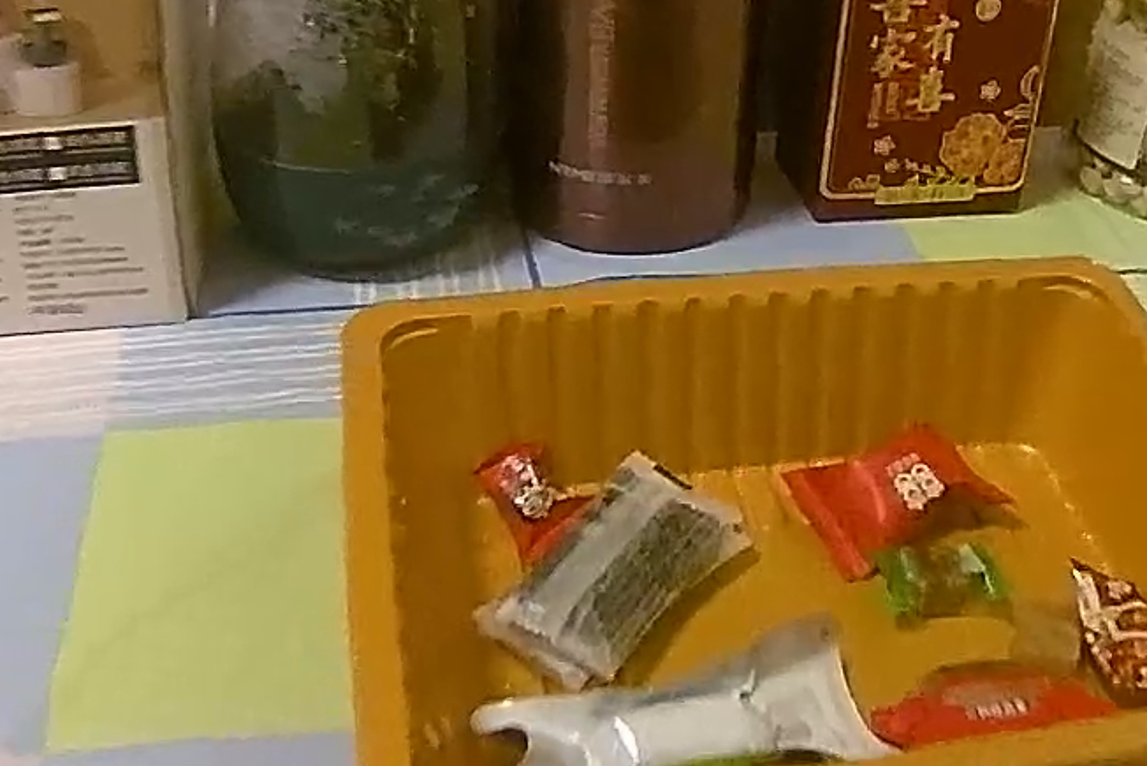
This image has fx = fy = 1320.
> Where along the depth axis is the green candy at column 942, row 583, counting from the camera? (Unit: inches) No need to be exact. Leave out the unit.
16
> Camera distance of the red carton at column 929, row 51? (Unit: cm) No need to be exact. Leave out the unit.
55
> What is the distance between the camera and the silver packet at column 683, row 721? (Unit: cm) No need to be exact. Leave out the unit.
35
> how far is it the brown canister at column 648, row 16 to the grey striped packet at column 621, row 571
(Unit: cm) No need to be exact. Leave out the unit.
24
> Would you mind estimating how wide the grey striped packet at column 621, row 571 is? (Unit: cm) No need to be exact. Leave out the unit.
4
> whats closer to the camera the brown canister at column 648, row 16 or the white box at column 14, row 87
white box
